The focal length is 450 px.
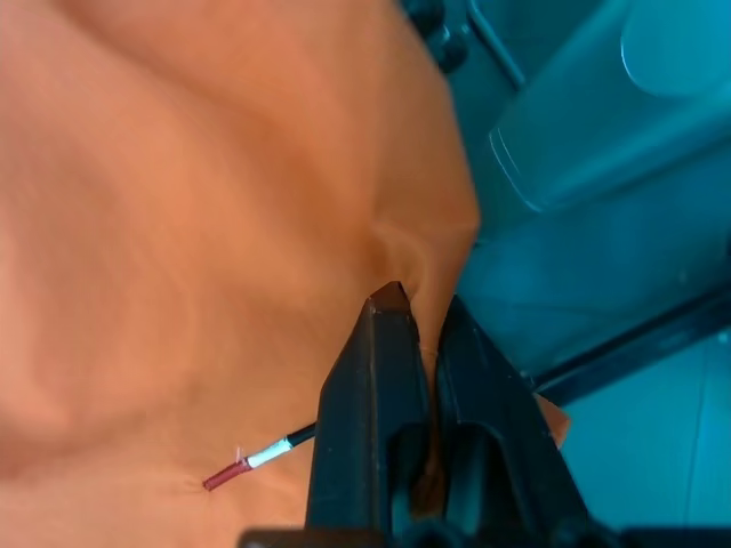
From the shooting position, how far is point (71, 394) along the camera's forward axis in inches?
4.54

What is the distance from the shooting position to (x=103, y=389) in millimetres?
115

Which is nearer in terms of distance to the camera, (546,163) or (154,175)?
(154,175)

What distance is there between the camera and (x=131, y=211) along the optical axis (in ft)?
0.351

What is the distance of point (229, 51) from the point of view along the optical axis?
10.2 cm

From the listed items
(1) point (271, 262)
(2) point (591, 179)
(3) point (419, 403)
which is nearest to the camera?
(3) point (419, 403)

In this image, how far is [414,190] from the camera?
0.286ft

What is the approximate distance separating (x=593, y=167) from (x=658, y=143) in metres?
0.041

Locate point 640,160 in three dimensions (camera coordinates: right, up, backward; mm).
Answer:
(159, 65, -255)

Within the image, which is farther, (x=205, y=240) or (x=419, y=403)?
(x=205, y=240)

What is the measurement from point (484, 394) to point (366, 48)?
6.8cm

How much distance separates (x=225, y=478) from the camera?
0.117 m

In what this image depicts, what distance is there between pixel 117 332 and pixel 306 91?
7.5 centimetres

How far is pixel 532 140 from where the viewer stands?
0.962ft

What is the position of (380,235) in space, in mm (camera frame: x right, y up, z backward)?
(3, 8, -90)

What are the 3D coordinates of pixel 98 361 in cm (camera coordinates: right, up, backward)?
(-6.7, -2.2, -11.4)

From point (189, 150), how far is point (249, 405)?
6.2 cm

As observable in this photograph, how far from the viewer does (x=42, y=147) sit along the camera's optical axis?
0.345 feet

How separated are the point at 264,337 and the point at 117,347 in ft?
0.132

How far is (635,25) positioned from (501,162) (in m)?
0.133

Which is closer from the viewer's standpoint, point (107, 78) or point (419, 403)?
point (419, 403)

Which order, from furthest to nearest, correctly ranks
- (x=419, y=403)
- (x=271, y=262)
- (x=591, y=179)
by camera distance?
(x=591, y=179)
(x=271, y=262)
(x=419, y=403)

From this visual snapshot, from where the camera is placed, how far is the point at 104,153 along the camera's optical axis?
0.347ft
